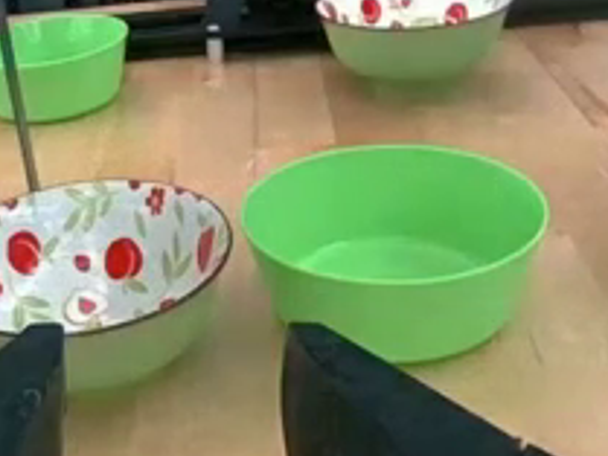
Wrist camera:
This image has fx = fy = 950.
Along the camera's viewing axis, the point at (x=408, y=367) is 38.4 centimetres out.
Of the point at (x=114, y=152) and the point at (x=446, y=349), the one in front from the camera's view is the point at (x=446, y=349).
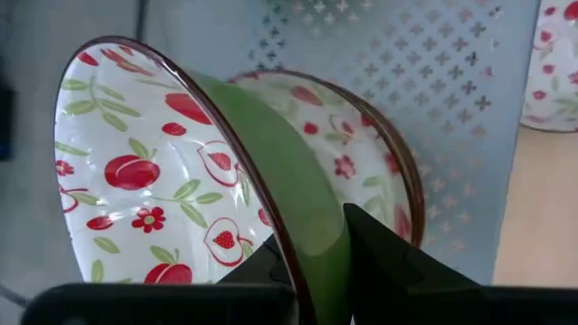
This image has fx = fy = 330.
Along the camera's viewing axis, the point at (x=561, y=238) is 28.6 centimetres out.
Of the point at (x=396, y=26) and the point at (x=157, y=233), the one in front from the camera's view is the point at (x=157, y=233).
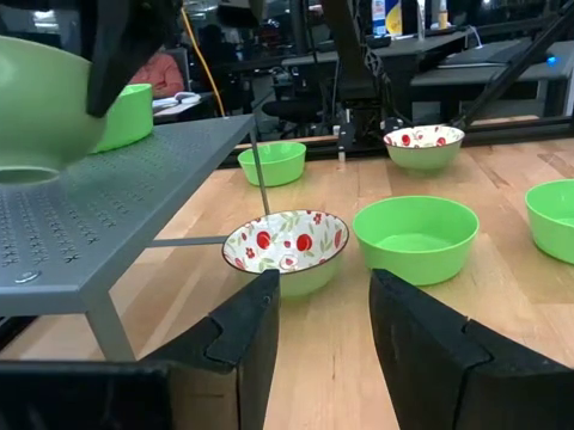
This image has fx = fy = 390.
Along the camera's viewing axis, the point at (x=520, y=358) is 5.9 centimetres out.
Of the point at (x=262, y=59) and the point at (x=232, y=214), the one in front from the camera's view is the point at (x=232, y=214).
